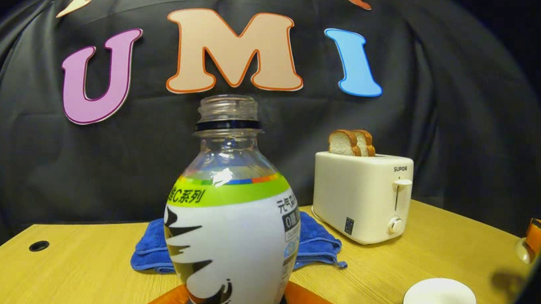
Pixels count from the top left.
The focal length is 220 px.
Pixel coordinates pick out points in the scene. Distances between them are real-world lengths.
Question: I want to know how far the spot at pixel (x=288, y=289) is from the spot at pixel (x=79, y=193). A rough figure will do.
Answer: About 61 cm apart.

Question: I want to know how far the spot at pixel (x=286, y=207) is from the spot at pixel (x=340, y=226). A rough figure will do.
Answer: About 33 cm apart.

Question: I want to know how far the spot at pixel (x=152, y=157) is from the spot at pixel (x=103, y=230). A rough figure will do.
Answer: About 24 cm apart.

Question: What depth would a depth sensor at the camera report for the spot at pixel (x=212, y=132)? A rough figure will do.
Answer: It's roughly 9 cm from the lens.

